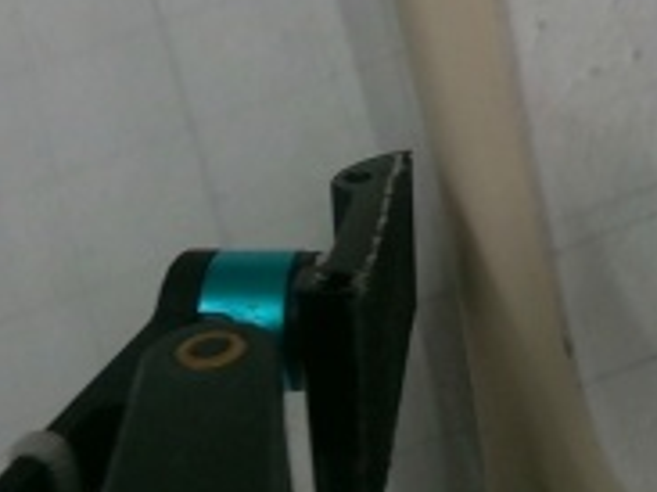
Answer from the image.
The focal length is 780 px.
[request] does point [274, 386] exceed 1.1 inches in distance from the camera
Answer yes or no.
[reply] yes
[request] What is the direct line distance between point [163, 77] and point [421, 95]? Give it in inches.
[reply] 1.7 inches
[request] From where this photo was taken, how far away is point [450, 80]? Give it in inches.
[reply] 4.8 inches
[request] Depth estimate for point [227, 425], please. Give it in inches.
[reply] 2.4 inches
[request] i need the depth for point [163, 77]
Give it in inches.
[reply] 5.3 inches
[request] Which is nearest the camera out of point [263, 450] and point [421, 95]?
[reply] point [263, 450]
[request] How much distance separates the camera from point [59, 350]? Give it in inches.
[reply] 5.2 inches
